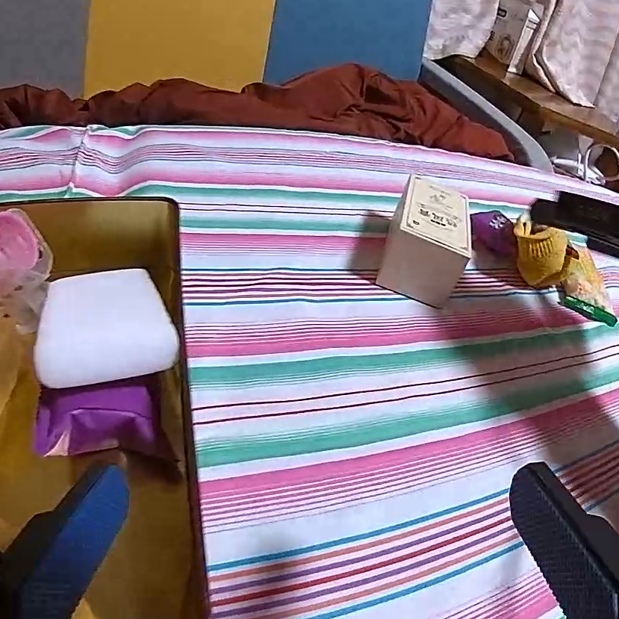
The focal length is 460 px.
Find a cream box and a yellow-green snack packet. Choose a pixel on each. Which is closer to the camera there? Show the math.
Cream box: pixel (425, 240), depth ≈ 28.3 cm
Yellow-green snack packet: pixel (590, 292), depth ≈ 36.1 cm
Compare the depths: 28.3 < 36.1
Closer: cream box
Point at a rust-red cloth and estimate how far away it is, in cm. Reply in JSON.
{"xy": [200, 101], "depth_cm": 43.8}
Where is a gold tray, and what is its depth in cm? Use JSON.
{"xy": [175, 253], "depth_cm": 20.9}
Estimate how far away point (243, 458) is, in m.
0.204
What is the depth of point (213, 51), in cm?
79.2
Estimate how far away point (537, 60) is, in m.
1.033
